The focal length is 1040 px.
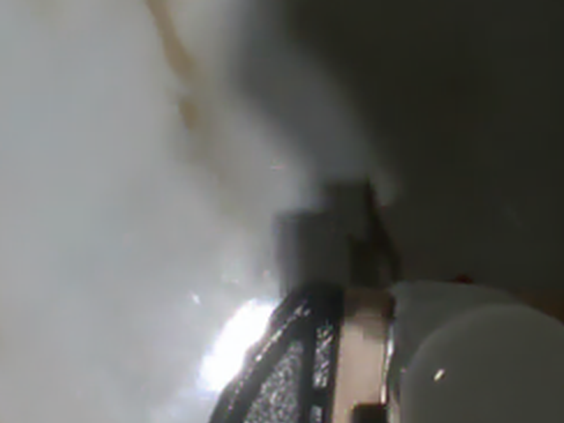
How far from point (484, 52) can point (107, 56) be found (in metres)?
0.125

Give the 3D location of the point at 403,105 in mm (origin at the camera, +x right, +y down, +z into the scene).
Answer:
(40, -35, 344)

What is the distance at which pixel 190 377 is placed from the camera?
34.9cm

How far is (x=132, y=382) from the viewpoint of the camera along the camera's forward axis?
0.350m

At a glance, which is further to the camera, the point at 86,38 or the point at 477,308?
the point at 86,38

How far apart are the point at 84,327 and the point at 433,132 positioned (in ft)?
0.432

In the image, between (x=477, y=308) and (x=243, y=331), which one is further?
(x=243, y=331)

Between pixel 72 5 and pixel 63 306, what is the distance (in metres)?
0.099

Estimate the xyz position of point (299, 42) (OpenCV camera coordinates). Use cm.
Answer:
(0.6, -5.6, 34.6)

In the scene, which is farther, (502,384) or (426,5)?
(426,5)

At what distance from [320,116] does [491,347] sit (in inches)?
5.19

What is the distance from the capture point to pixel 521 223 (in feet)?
1.124

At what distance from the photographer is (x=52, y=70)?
0.350m

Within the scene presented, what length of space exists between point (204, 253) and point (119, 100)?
0.058 meters

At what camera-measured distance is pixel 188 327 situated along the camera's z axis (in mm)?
348

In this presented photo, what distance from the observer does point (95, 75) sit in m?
0.349

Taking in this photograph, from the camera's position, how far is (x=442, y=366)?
23.5cm

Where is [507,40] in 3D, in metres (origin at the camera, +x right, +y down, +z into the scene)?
(0.075, -0.057, 0.342)

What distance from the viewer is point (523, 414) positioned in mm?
234

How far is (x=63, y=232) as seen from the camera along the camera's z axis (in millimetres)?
350
